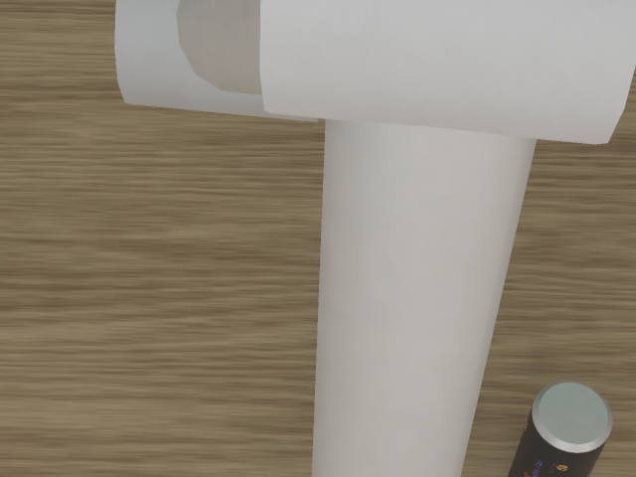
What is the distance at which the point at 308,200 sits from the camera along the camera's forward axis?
40.53 inches

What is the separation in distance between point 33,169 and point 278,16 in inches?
30.46

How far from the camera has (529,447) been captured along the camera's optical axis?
78.3 centimetres

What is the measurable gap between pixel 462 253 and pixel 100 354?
0.593 metres

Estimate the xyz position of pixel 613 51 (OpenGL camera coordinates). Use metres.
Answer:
(0.079, 0.050, -0.309)

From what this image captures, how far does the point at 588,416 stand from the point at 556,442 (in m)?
0.029

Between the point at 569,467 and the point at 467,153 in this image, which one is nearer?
the point at 467,153

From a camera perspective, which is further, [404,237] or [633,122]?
[633,122]

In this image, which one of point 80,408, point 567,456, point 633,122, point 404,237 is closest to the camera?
point 404,237

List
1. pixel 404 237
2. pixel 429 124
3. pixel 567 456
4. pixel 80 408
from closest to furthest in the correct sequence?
pixel 429 124
pixel 404 237
pixel 567 456
pixel 80 408

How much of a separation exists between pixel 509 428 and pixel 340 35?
63.7cm

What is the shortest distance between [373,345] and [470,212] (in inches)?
3.18

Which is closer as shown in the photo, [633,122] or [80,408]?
[80,408]

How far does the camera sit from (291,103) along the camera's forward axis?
34.0cm

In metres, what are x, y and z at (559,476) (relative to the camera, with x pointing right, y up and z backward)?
(0.163, -0.160, -0.780)

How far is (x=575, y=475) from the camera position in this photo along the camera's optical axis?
0.780m

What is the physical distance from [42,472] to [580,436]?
15.83 inches

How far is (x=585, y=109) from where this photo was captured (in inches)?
12.74

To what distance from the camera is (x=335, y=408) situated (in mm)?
486

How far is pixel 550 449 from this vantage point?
0.758 meters

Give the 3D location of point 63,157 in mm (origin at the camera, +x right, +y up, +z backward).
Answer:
(-232, 74, -1055)

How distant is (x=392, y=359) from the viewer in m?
0.439

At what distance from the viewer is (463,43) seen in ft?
1.024
